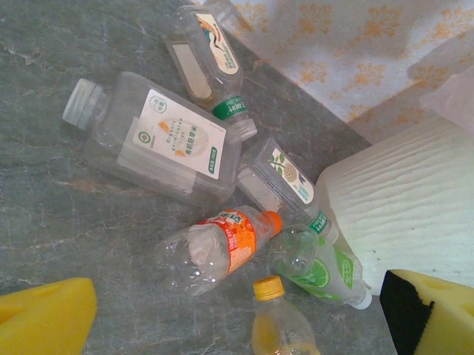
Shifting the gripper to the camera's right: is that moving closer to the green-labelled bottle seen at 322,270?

Yes.

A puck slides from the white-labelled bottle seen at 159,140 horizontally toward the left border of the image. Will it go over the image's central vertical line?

No.

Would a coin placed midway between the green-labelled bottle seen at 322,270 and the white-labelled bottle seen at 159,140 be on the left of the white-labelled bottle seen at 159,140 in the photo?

No.

